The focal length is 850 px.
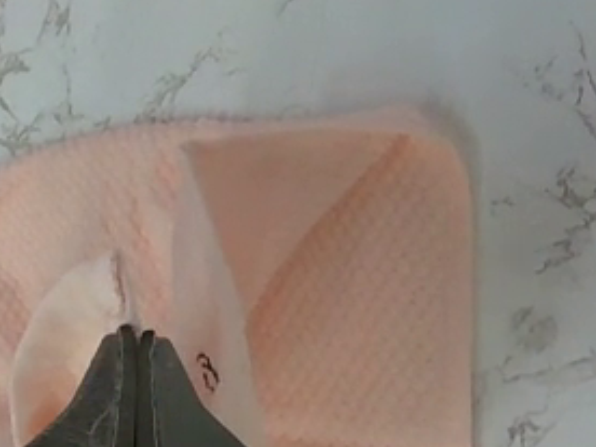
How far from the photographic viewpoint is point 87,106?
323 mm

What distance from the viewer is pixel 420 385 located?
0.887 ft

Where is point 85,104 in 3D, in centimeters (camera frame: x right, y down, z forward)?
(-8.3, -4.7, 32.4)

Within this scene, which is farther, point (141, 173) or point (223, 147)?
point (141, 173)

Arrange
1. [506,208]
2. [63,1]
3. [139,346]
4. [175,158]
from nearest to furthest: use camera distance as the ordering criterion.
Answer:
1. [139,346]
2. [506,208]
3. [175,158]
4. [63,1]

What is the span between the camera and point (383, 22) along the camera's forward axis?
0.273 m

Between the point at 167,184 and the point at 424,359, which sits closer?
the point at 424,359

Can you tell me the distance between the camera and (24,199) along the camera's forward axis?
33.2 centimetres

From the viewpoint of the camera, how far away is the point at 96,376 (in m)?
0.117

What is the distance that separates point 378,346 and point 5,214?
165 mm

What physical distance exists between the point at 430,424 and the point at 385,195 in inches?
2.84

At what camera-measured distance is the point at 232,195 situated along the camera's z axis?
272mm

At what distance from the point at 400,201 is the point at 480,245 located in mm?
26

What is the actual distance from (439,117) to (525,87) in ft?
0.084

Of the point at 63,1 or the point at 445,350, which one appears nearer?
the point at 445,350

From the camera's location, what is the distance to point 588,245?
0.252m

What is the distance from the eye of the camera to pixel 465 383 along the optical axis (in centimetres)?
26.6

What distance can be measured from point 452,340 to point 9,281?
0.179 meters

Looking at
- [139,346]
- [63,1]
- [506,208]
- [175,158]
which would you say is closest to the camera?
[139,346]

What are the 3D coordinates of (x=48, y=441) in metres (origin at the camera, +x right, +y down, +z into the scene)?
(-0.028, 0.025, 0.092)

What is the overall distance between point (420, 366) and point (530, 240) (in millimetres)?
50

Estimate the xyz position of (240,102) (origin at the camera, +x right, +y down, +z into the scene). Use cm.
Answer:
(-2.0, -4.2, 29.5)

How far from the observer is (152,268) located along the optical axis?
0.979 feet
